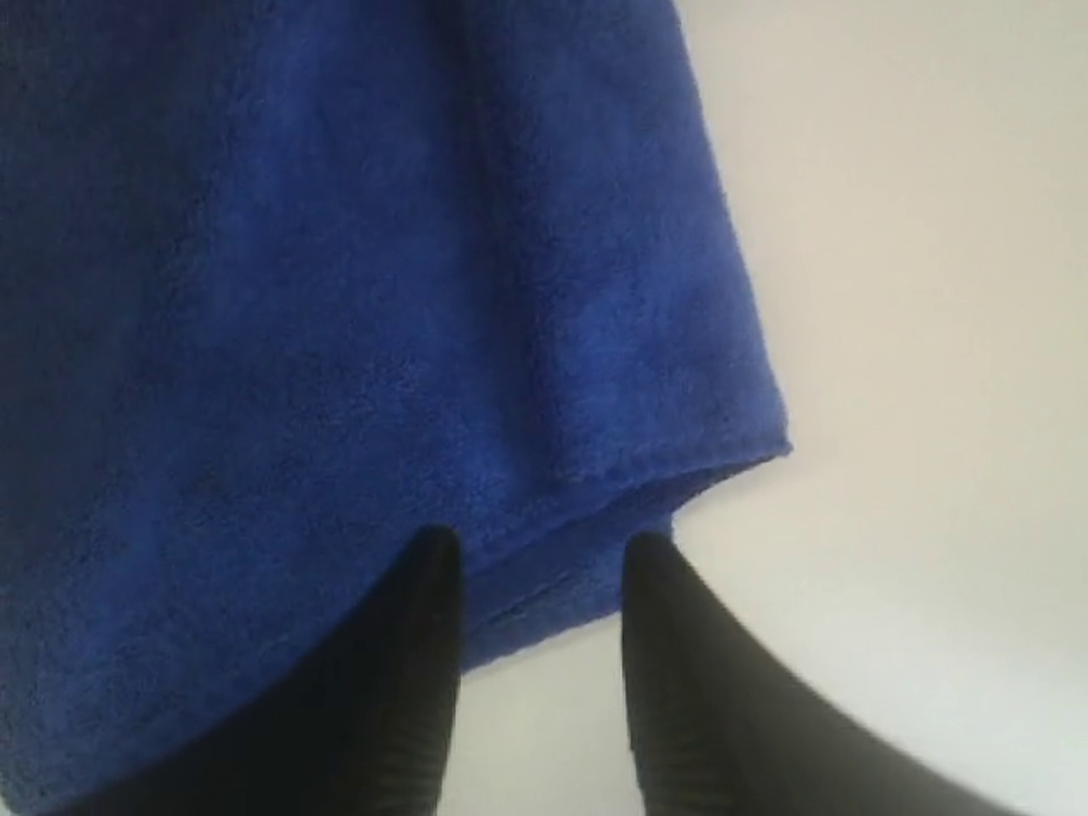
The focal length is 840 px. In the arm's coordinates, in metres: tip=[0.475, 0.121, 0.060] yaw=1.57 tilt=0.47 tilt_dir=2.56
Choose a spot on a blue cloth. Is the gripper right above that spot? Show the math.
Blue cloth: at (364, 271)
Spot straight below the gripper: (485, 548)
Gap right in the picture ≈ -0.022 m
Gap up in the picture ≈ 0.050 m
Picture right, in the arm's axes = (cos(yaw), sin(yaw)) = (cos(1.57), sin(1.57)) = (0.001, 1.000)
Picture up, in the arm's axes = (-sin(yaw), cos(yaw)) = (-1.000, 0.001)
Move = gap right × picture right + gap up × picture up = -0.022 × (0.001, 1.000) + 0.050 × (-1.000, 0.001) = (-0.050, -0.022) m
Goal = tip + move = (0.475, 0.121) + (-0.050, -0.022) = (0.425, 0.099) m
Distance to move = √((-0.050)² + (-0.022)²) = 0.055 m
Lined up (within 0.02 m)? 0.055 ≥ 0.02, so no
